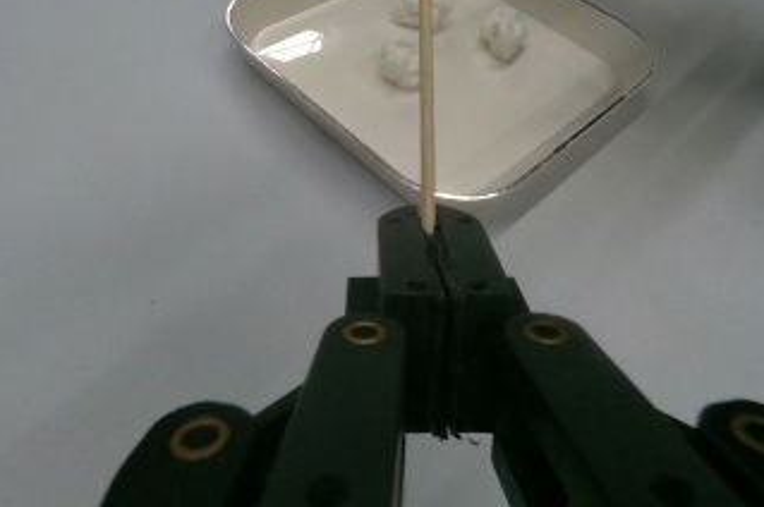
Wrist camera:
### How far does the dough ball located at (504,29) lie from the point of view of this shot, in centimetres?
23.8 cm

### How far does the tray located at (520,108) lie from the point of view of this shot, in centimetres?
22.5 cm

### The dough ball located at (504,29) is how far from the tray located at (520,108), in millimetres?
42 mm

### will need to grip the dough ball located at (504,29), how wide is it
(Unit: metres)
0.020 m

